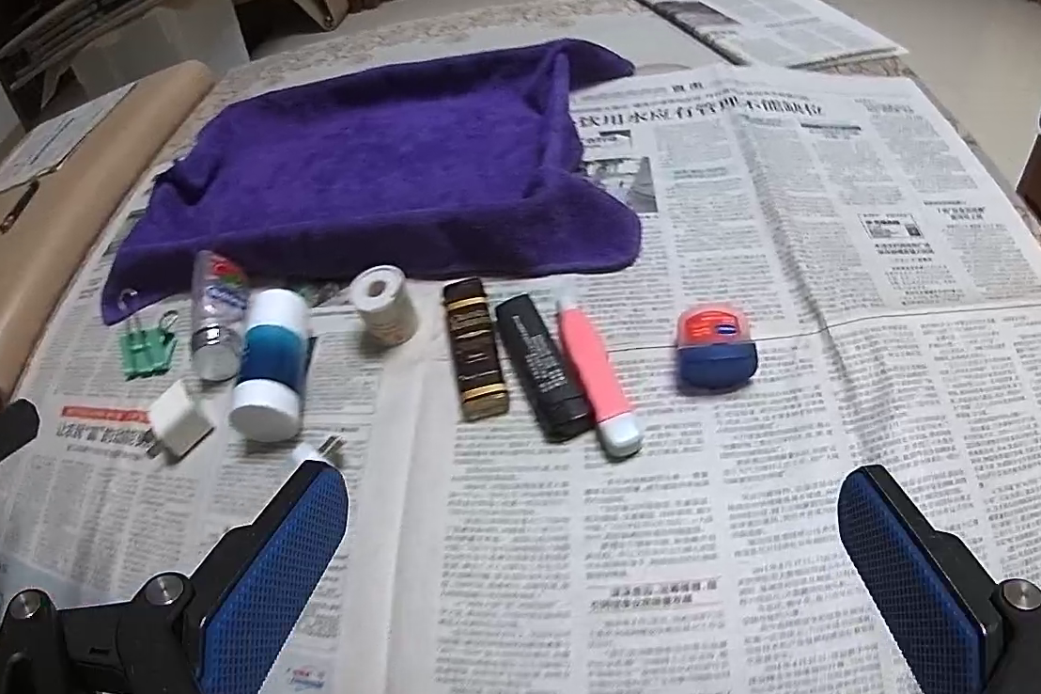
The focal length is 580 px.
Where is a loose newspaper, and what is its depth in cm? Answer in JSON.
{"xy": [761, 23], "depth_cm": 51.9}
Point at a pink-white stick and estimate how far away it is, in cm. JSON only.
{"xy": [597, 370], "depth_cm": 25.4}
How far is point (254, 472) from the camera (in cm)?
24.1
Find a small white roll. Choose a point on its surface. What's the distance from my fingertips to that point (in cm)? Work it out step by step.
Where the fingertips would meet: pixel (597, 461), depth ≈ 12.9 cm
Small white roll: pixel (387, 305), depth ≈ 26.8 cm
Ahead = object depth − fingertip depth = 26.8 − 12.9 = 13.9 cm
Right of the fingertips ≈ -10.0 cm
Down from the fingertips ≈ -3.5 cm
Distance = √(ahead² + right² + down²) = √(13.9² + (-10.0)² + (-3.5)²) = 17.5 cm
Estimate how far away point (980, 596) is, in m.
0.06
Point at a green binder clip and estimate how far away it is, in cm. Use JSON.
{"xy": [150, 352], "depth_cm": 28.5}
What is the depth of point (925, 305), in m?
0.27
